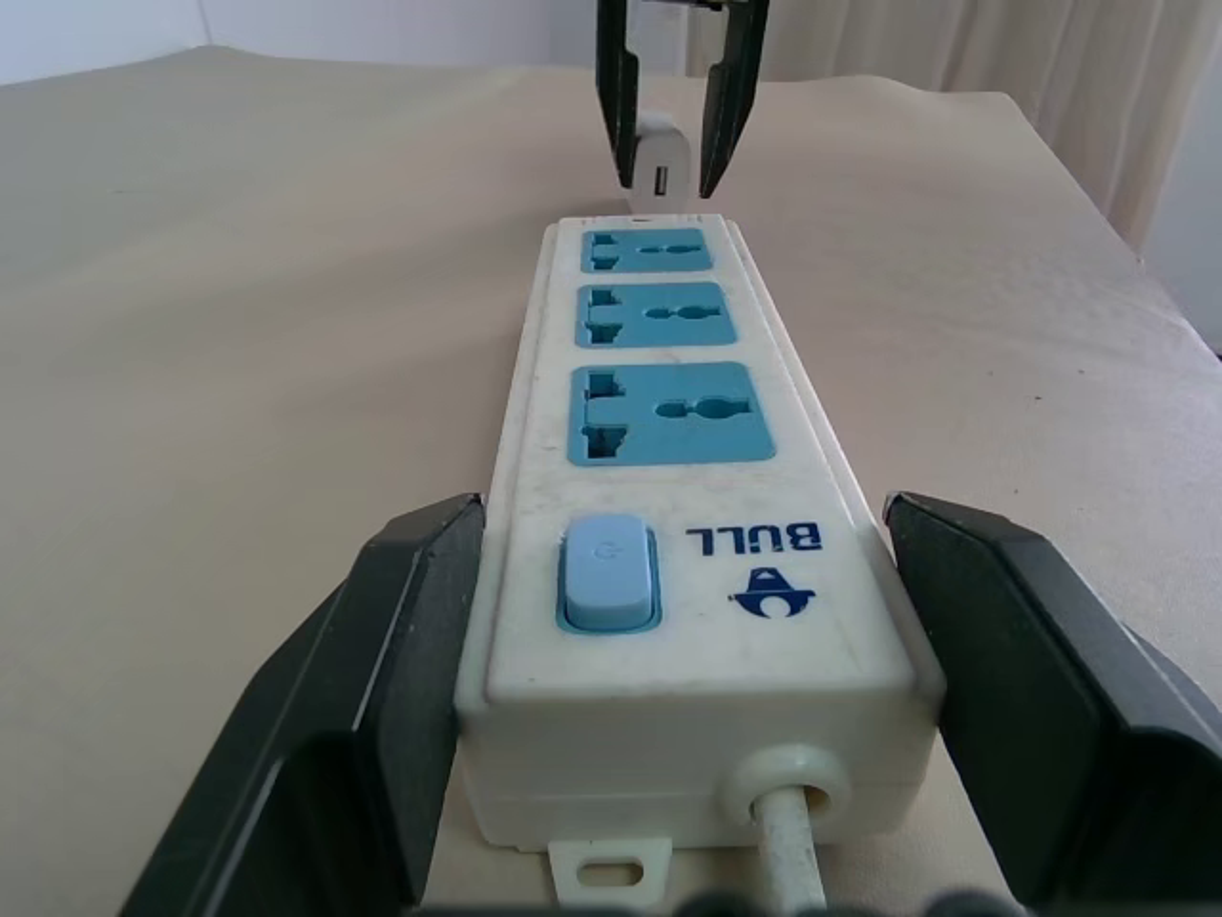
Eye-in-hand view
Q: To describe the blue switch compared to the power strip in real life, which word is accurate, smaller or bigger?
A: Smaller.
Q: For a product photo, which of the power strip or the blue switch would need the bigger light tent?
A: The power strip.
